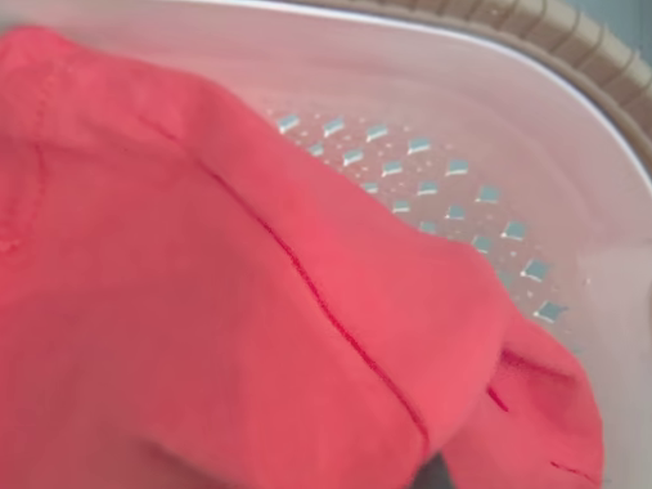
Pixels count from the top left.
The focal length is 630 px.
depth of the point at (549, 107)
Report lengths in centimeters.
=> 14.8
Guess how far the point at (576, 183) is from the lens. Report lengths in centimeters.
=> 15.5
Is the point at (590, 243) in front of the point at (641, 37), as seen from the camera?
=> yep
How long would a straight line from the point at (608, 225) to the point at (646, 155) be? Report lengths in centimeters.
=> 2.0
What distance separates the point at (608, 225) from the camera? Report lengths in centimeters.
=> 15.3
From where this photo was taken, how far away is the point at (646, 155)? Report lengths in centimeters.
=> 14.0
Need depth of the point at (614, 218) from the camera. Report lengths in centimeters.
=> 15.1
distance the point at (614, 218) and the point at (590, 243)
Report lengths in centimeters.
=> 1.0
